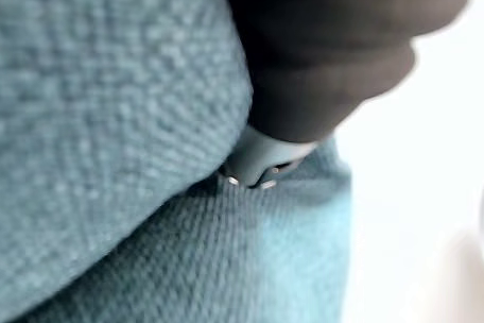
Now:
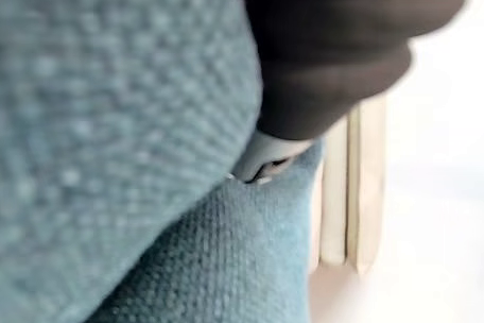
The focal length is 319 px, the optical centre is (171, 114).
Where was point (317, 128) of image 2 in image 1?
on the gripper
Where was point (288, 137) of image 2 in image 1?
on the gripper
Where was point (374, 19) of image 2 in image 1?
on the gripper
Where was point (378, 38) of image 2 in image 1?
on the gripper
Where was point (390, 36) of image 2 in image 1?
on the gripper
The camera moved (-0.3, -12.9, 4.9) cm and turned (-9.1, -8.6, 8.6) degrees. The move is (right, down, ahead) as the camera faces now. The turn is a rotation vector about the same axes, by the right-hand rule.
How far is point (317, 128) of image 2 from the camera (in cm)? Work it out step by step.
Match in image 1: it moves with the camera, so can't triangulate
Depth by eye ≈ 8.1 cm
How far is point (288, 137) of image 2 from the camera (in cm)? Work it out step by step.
Match in image 1: it moves with the camera, so can't triangulate
Depth by eye ≈ 8.5 cm
